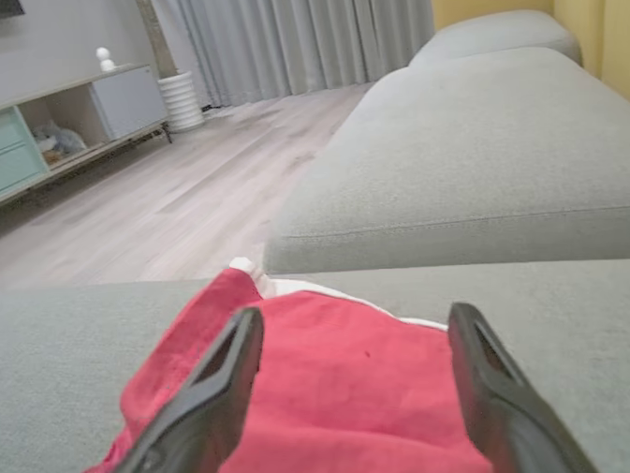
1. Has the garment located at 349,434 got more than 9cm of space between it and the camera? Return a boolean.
True
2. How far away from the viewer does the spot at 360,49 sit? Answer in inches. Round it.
The camera is 141in from the spot at 360,49.
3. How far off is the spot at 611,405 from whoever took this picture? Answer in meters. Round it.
About 0.20m from the camera.
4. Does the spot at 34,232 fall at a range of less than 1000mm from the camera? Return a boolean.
False
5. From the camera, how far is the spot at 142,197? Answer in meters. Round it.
I'd estimate 2.21m.
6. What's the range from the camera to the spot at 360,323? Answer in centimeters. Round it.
Depth: 22cm.
